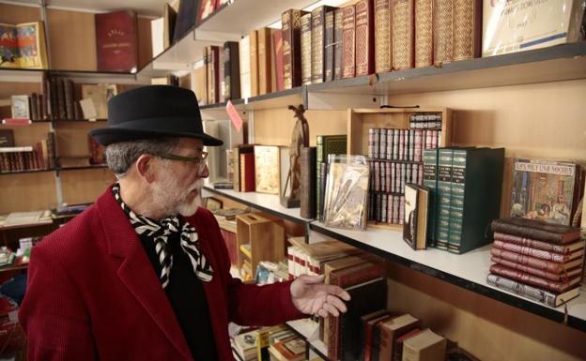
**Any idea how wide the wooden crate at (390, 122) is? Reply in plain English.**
My estimate is 33.2 cm.

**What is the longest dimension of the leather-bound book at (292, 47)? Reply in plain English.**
25.2 cm, roughly.

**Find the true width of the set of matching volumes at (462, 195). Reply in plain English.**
Roughly 18.5 cm.

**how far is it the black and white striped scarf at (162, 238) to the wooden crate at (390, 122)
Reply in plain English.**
roughly 75.4 cm

